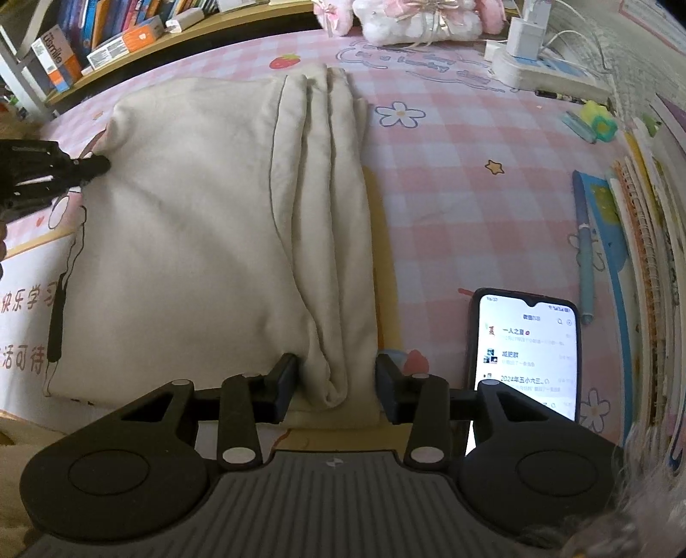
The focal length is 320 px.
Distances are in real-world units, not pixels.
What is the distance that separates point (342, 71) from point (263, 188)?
177 mm

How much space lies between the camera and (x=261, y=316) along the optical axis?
15.1 centimetres

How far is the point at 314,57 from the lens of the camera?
12.17 inches

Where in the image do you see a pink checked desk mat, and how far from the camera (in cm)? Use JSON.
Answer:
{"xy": [450, 180], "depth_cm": 21.2}

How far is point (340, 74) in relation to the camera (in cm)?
26.5

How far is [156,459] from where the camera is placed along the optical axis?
5.1cm

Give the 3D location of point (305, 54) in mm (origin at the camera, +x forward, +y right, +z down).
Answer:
(316, -33, -283)

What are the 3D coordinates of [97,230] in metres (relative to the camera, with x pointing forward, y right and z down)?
(0.205, -0.188, -0.044)

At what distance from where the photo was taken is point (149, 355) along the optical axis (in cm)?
14.9

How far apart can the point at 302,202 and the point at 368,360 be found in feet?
0.34

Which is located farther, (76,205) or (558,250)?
(76,205)

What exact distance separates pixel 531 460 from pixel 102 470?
0.283 ft

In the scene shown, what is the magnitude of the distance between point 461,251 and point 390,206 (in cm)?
5.5

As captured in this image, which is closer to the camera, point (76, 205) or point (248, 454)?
point (248, 454)

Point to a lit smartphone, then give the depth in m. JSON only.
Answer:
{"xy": [527, 348], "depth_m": 0.149}

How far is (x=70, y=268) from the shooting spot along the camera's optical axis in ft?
0.67

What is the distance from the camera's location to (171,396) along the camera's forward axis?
7.8 centimetres

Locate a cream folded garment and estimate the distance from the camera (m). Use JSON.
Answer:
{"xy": [206, 231], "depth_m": 0.172}

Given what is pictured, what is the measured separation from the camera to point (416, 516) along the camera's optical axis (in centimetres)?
4.1
